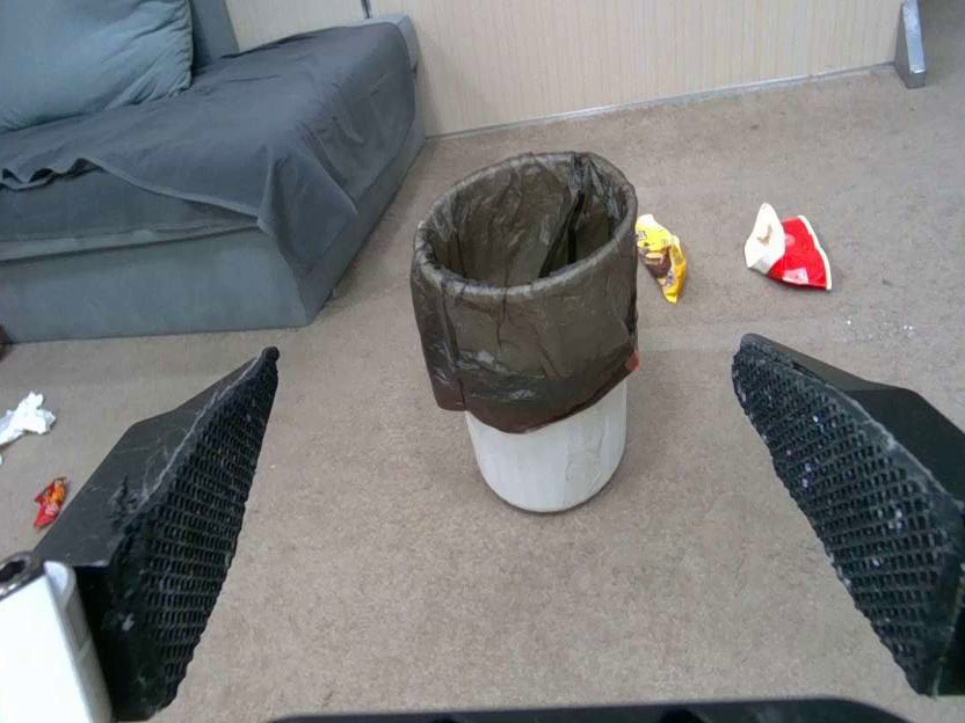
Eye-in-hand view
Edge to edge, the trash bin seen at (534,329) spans 23 cm.
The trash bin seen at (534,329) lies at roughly 55 cm from the camera.
